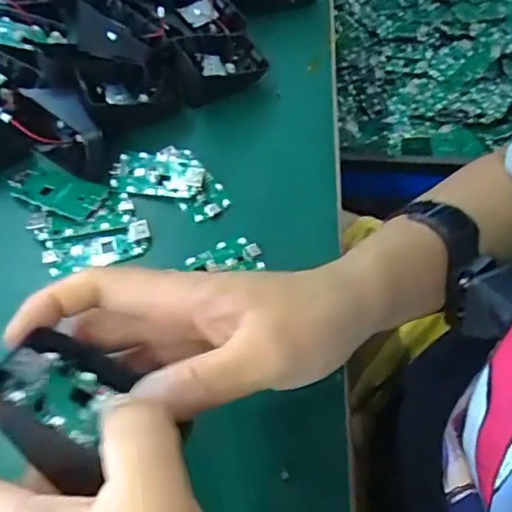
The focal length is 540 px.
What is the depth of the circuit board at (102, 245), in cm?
33.7
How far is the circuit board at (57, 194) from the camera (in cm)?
35.6
